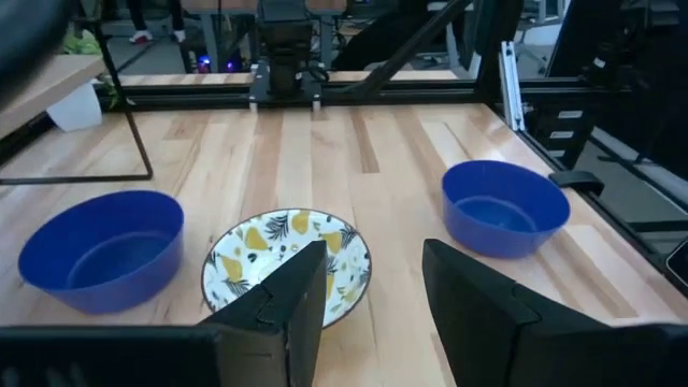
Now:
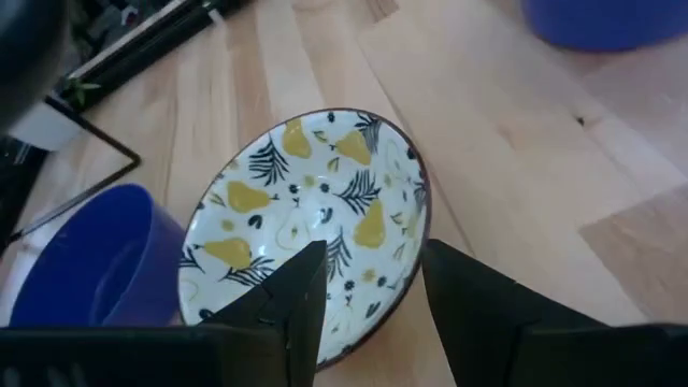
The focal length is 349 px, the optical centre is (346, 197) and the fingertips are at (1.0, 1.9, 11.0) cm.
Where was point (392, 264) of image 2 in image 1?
[329, 314]
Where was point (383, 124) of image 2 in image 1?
[356, 235]
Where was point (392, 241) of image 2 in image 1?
[333, 301]
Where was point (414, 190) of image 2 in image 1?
[360, 275]
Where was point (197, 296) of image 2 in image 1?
[211, 283]
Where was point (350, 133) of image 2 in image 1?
[335, 232]
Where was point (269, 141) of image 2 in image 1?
[285, 215]
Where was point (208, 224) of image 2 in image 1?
[228, 245]
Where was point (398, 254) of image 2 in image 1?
[334, 309]
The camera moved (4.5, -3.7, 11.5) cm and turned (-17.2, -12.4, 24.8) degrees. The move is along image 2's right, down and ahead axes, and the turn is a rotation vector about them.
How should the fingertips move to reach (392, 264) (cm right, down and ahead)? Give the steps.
Same point in image 1: (329, 314)
Lens distortion: small
Corrected for the turn = (329, 314) rotated by (17.2, 12.4, -24.8) degrees = (430, 190)
Parallax in y = 190 − 264 = -74 px
Pixels from centre = 190 − 197 = -7 px
Depth = (focal length × move down − pixels from centre × move ahead) ÷ parallax = (349 × (-3.7) − (-7) × 11.5) ÷ (-74) = (-1291.3 − (-80.5)) ÷ (-74) = -1210.8 ÷ (-74) = 16.4 cm
Right of the camera = (x − centre x) × depth ÷ focal length = (392 − 346) × 16.4 ÷ 349 = 2.2 cm
Down from the camera = (y − centre y) × depth ÷ focal length = (264 − 197) × 16.4 ÷ 349 = 3.1 cm
Offset = (right, down, depth) − fingertips = (2.2, 3.1, 16.4) − (1.0, 1.9, 11.0) = (1.2, 1.2, 5.4) cm
If I closed now, would that point be between the fingertips? no
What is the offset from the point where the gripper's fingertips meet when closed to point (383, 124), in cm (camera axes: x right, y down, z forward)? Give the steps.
Same point in image 1: (356, 235)
Lens distortion: small
Corrected for the turn = (356, 235) rotated by (17.2, 12.4, -24.8) degrees = (425, 107)
Parallax in x = 425 − 383 = 42 px
Pixels from centre = 425 − 346 = 79 px
Depth = (focal length × move right − pixels from centre × move ahead) ÷ parallax = (349 × 4.5 − 79 × 11.5) ÷ 42 = (1570.5 − 908.5) ÷ 42 = 662 ÷ 42 = 15.8 cm
Right of the camera = (x − centre x) × depth ÷ focal length = (383 − 346) × 15.8 ÷ 349 = 1.7 cm
Down from the camera = (y − centre y) × depth ÷ focal length = (124 − 197) × 15.8 ÷ 349 = -3.3 cm
Offset = (right, down, depth) − fingertips = (1.7, -3.3, 15.8) − (1.0, 1.9, 11.0) = (0.7, -5.2, 4.8) cm
If I closed now, would that point be between the fingertips? no
